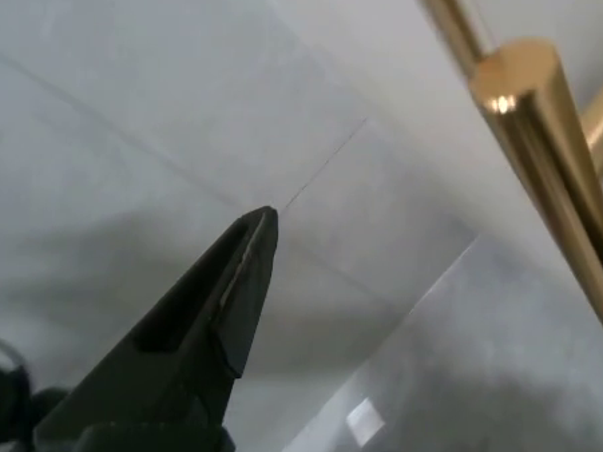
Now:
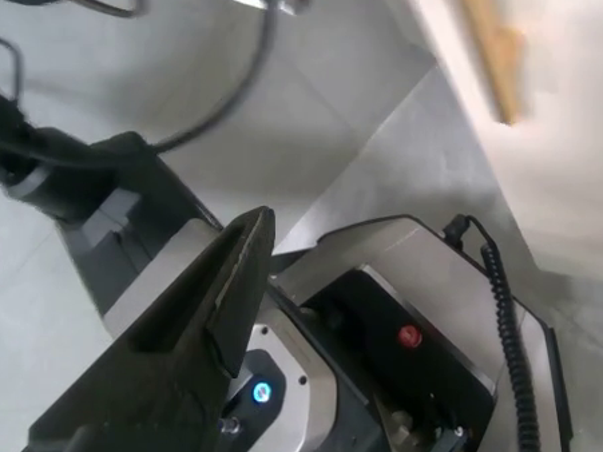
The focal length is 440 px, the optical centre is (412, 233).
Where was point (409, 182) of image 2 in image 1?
[452, 368]
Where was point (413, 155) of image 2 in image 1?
[457, 335]
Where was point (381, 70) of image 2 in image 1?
[424, 235]
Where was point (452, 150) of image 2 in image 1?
[500, 334]
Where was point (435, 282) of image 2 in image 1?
out of view
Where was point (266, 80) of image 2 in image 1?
[300, 267]
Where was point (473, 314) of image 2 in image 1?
out of view
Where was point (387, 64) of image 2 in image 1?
[430, 230]
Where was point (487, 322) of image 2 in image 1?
out of view
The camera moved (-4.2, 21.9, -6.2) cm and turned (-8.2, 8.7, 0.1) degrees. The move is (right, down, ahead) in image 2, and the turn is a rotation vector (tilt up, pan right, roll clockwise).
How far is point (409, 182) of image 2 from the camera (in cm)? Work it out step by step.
In image 1: (452, 368)
Lens distortion: small
With the camera's turn undone = (452, 368) rotated by (8.2, -8.7, -0.1) degrees = (385, 301)
Disparity in y = 301 - 182 = 119 px
Pixels from centre = 301 - 233 = 68 px
Depth = (focal length × move down - pixels from centre × move ahead) / disparity = (440 × 21.9 - 68 × (-6.2)) / 119 = (9636 - (-421.6)) / 119 = 10057.6 / 119 = 84.5 cm
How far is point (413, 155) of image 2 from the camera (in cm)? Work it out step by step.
In image 1: (457, 335)
Lens distortion: small
With the camera's turn undone = (457, 335) rotated by (8.2, -8.7, -0.1) degrees = (390, 270)
Disparity in y = 270 - 155 = 115 px
Pixels from centre = 270 - 233 = 37 px
Depth = (focal length × move down - pixels from centre × move ahead) / disparity = (440 × 21.9 - 37 × (-6.2)) / 115 = (9636 - (-229.4)) / 115 = 9865.4 / 115 = 85.8 cm
